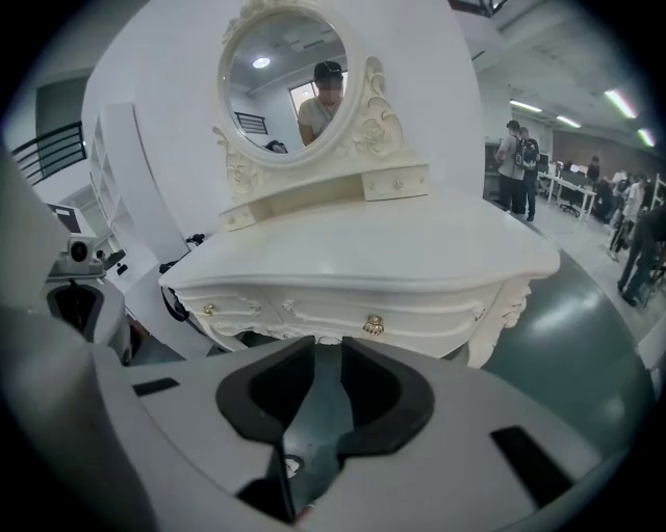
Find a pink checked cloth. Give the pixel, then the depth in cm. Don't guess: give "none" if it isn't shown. none
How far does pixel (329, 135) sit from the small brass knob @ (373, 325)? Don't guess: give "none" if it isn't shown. ~51.9 cm
